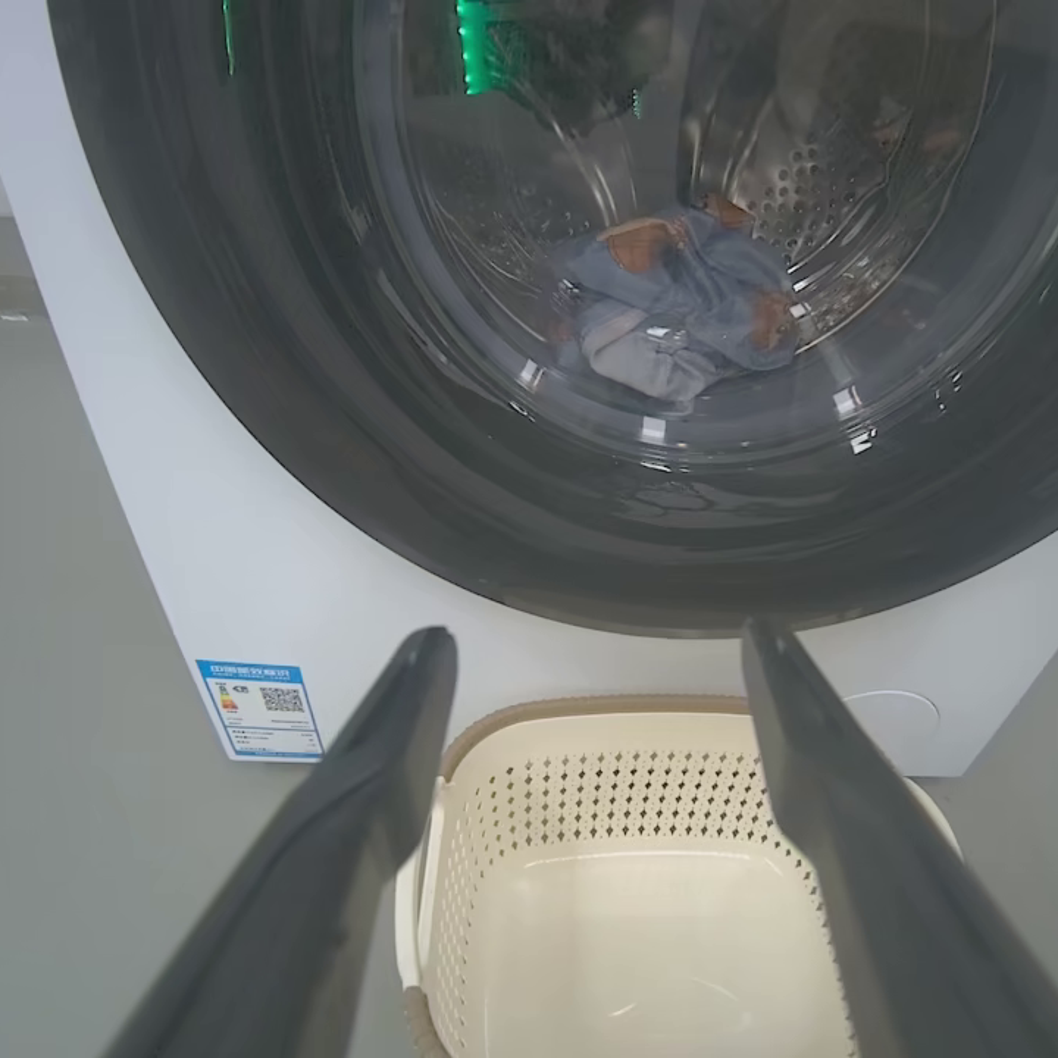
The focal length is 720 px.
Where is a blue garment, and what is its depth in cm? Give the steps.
Pixel: (661, 318)
Edge pixels: (575, 340), (786, 271)
Size in the image = sqrt((786 - 575)**2 + (340 - 271)**2) = 222 px
Actual size ~ 13.1 cm
Depth = focal length * actual size / size in the image = 720 * 13.1 / 222 = 42.5 cm
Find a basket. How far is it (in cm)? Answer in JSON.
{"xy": [610, 923], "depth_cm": 49.2}
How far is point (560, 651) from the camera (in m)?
0.465
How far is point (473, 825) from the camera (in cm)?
46.0
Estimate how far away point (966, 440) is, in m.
0.350
